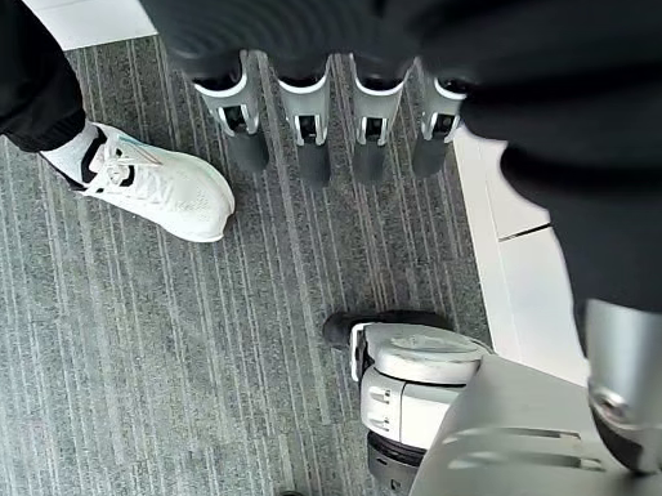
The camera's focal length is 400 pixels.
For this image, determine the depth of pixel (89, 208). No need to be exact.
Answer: 0.65 m
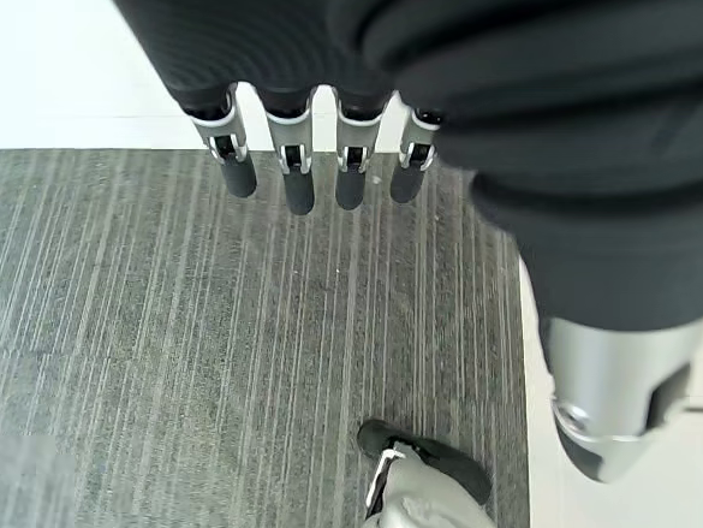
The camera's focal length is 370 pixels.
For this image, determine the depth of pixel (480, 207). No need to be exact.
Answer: 0.08 m
